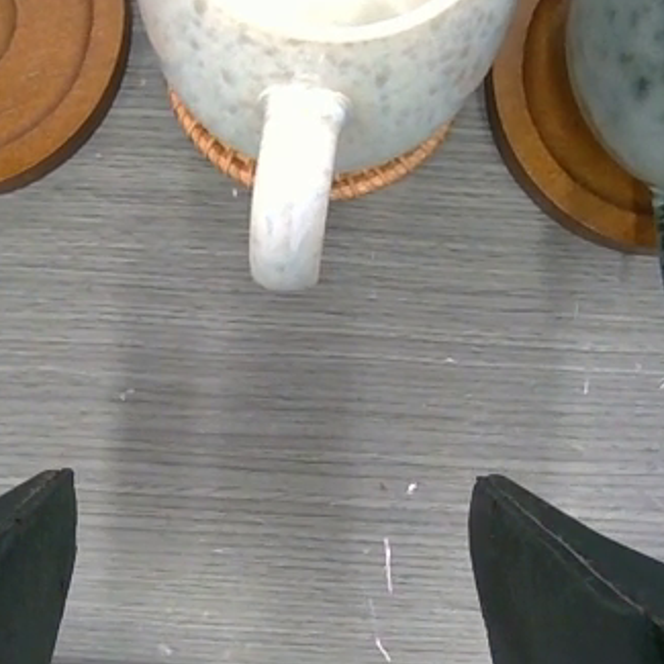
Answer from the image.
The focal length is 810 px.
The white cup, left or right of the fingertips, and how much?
Right: 0.4 in.
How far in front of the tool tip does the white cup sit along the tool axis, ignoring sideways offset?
3.0 in.
